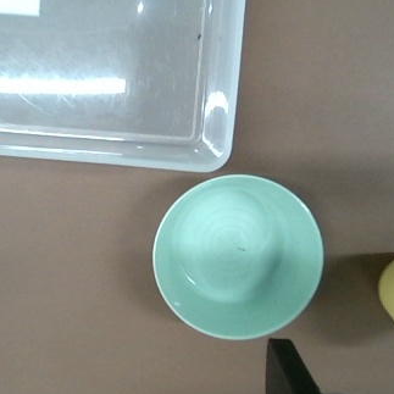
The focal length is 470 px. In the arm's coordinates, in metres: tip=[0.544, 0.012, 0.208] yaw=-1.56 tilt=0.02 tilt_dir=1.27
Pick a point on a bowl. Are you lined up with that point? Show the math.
Bowl: at (238, 259)
Where the gripper would land: (150, 254)
Error right in the picture ≈ 0.068 m
Error up in the picture ≈ -0.013 m
Picture right, in the arm's axes = (cos(yaw), sin(yaw)) = (cos(-1.56), sin(-1.56)) = (0.011, -1.000)
Picture up, in the arm's axes = (-sin(yaw), cos(yaw)) = (1.000, 0.011)
Move = error right × picture right + error up × picture up = 0.068 × (0.011, -1.000) + (-0.013) × (1.000, 0.011) = (-0.012, -0.068) m
Target = tip + move = (0.544, 0.012) + (-0.012, -0.068) = (0.532, -0.056) m
Length of the move = √((-0.012)² + (-0.068)²) = 0.069 m
Lined up (within 0.02 m)? 0.069 ≥ 0.02, so no
